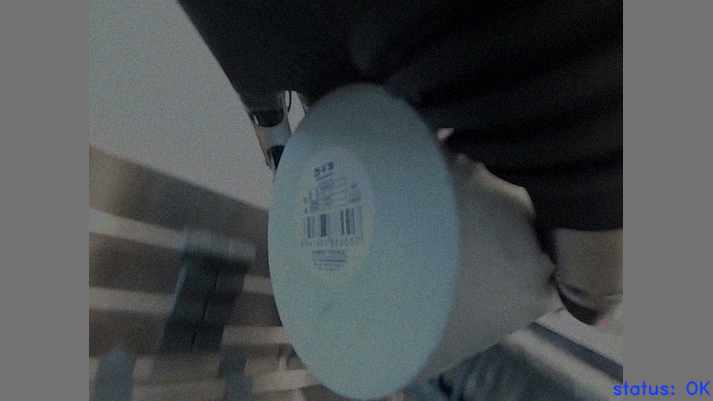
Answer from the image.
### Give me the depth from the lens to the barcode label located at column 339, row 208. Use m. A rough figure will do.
0.08 meters

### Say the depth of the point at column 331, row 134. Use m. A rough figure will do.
0.08 meters

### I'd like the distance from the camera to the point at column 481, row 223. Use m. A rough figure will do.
0.06 meters

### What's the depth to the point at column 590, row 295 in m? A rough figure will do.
0.08 meters

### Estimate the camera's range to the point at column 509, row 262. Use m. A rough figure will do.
0.07 meters

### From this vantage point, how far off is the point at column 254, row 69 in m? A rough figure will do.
0.08 meters

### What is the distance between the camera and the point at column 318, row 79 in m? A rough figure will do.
0.08 meters

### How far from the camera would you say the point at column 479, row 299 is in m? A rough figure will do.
0.06 meters

